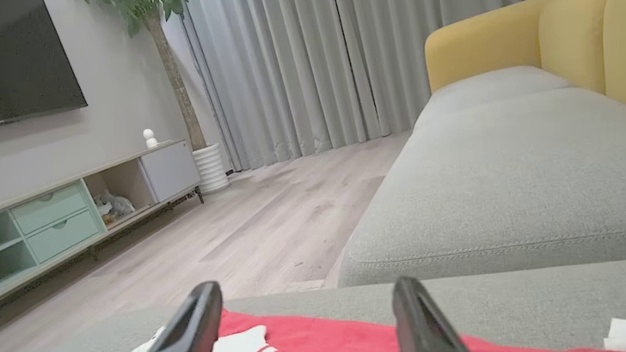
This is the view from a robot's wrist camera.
- depth to the surface at <379, 280> (feet): 1.9
- the surface at <379, 280> → the surface at <349, 27> length (feet): 10.8
- range to the surface at <402, 126> (feet): 12.0
- camera proximity the surface at <520, 116> vs the surface at <349, 27>: surface at <520, 116>
- the surface at <570, 80> depth (from camera) (feet): 5.6
- estimated depth of the surface at <39, 140> (feet): 8.2
- 3D dist the surface at <39, 140> to the surface at <248, 216> (feet): 4.3
